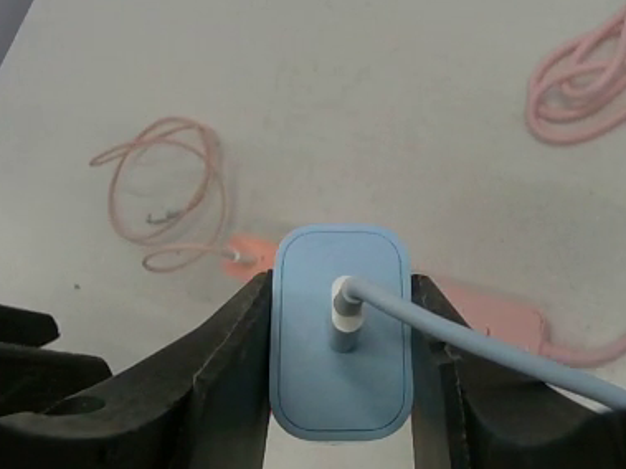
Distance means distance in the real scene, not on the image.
d(pixel (585, 40), pixel (521, 225)) ... 129 millimeters
true distance the blue plug at (316, 383) to pixel (384, 210) ... 335 millimeters
pixel (607, 303) to pixel (550, 129) dist ... 118 millimeters
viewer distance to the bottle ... Bottle not visible
